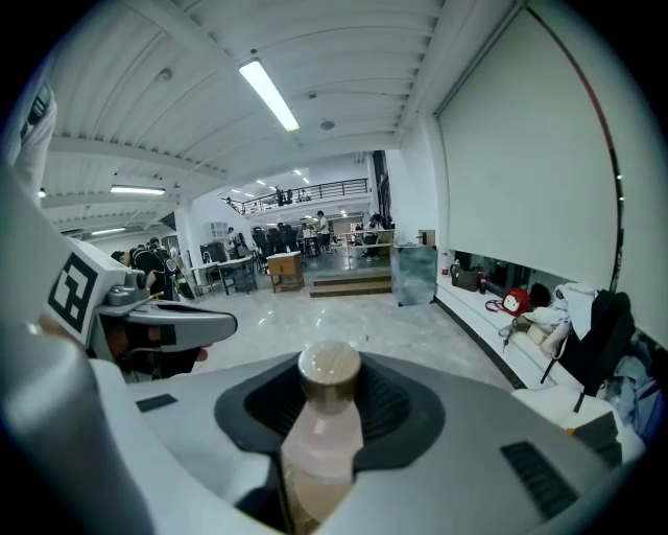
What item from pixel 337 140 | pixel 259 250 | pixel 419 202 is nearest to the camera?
pixel 419 202

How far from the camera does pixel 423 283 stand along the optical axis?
6.202 feet

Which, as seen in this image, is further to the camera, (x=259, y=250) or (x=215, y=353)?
(x=259, y=250)

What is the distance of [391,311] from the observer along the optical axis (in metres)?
1.91

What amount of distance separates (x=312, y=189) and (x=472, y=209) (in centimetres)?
431.3

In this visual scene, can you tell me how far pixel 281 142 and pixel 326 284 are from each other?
2.76 m

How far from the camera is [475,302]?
1.14m

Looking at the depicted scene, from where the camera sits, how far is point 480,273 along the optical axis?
1210 mm

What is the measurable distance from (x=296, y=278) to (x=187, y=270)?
3.20 meters

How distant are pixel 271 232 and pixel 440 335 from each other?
3933 millimetres

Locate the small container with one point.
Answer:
(320, 434)

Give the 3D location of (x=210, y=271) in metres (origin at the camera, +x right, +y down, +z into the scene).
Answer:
(-3.100, -0.050, 3.343)

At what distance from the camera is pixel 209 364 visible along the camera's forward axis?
3.911 feet

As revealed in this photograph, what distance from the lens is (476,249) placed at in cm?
125.3

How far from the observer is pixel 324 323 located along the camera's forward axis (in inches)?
72.49

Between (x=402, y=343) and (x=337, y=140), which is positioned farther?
(x=337, y=140)

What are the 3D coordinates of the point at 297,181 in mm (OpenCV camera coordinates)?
(-1123, -2834, 4391)

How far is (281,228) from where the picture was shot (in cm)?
348.1
